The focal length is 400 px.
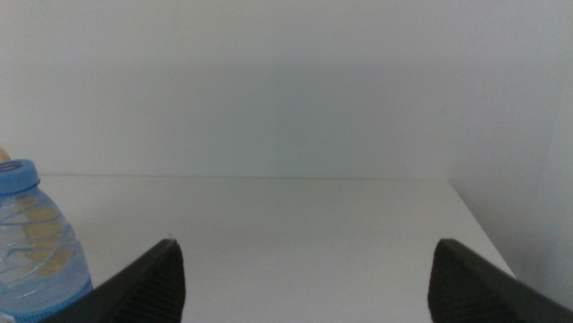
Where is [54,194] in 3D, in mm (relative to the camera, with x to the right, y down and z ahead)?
(-352, 51, 616)

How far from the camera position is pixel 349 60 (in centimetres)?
59.2

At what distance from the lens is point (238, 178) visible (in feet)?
2.193

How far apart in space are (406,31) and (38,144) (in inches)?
24.16

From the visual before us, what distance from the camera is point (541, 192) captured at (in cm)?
64.4

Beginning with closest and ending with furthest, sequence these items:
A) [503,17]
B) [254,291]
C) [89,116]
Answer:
1. [254,291]
2. [503,17]
3. [89,116]

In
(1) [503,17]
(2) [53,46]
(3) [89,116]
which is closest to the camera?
(1) [503,17]

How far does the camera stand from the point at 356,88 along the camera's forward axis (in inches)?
23.92

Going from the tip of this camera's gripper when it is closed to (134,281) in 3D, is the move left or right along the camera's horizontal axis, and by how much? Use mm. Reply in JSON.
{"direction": "left", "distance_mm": 40}

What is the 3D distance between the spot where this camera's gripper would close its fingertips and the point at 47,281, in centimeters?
23.8

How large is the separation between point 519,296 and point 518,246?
70.8 cm

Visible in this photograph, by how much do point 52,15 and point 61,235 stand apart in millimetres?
452

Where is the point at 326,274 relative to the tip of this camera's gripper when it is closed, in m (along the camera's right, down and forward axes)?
(0.035, 0.089, 0.311)

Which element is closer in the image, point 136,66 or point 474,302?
point 474,302

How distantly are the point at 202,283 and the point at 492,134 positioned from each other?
479mm

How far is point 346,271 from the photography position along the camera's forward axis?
1.427 ft

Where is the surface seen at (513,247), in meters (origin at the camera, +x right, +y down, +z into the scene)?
(0.385, 0.146, 0.692)

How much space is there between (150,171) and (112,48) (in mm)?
204

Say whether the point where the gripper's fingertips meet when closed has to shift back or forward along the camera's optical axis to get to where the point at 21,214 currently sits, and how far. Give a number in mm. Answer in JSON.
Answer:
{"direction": "forward", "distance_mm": 142}

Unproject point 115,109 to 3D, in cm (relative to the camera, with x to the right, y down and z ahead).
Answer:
(-27.3, -8.1, 64.7)

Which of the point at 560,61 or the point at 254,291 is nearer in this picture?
the point at 254,291

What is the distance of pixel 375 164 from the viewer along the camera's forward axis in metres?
0.652

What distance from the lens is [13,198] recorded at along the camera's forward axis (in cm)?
25.6

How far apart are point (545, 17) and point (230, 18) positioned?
1.424ft

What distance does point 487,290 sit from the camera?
8.9 cm

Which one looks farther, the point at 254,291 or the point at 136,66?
the point at 136,66

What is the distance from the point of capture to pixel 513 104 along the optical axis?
0.601 metres
